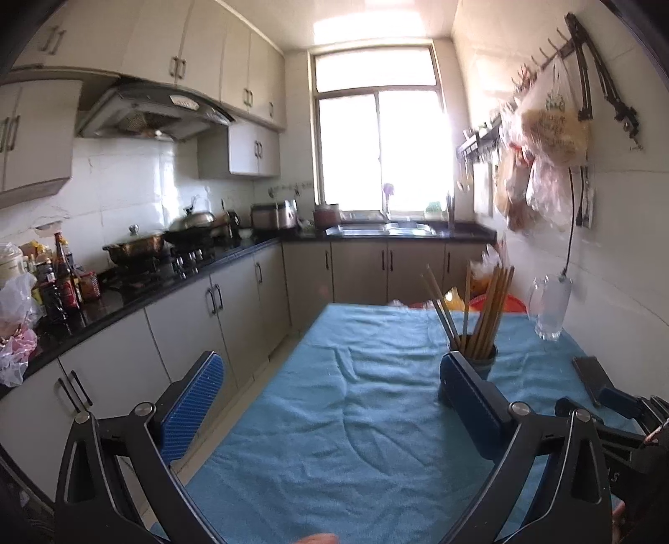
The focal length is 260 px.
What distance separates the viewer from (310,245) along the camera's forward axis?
1.713 meters

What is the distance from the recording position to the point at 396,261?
1.590 meters

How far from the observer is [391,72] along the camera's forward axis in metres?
1.708

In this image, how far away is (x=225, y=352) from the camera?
47.28 inches

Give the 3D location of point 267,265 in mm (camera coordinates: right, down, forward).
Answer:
(-410, -83, 1593)

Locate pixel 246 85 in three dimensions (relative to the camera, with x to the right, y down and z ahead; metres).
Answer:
(-0.602, -1.347, 1.339)

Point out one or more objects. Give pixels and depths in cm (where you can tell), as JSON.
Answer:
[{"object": "cup", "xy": [485, 362], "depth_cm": 30.2}, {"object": "phone", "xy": [591, 377]}]

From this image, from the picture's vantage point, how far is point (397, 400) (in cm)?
37.6

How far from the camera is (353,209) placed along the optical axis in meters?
2.216

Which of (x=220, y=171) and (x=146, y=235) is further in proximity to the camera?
(x=220, y=171)

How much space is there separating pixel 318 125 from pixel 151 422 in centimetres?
244.0

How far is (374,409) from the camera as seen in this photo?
1.185ft

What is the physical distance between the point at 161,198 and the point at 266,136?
1023 mm

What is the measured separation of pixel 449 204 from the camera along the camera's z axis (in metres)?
1.804

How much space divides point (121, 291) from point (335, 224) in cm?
160.4

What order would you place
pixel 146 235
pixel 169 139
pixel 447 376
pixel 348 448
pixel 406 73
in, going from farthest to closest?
pixel 406 73, pixel 169 139, pixel 146 235, pixel 348 448, pixel 447 376

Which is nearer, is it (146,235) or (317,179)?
(146,235)

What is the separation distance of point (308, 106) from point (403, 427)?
2377mm
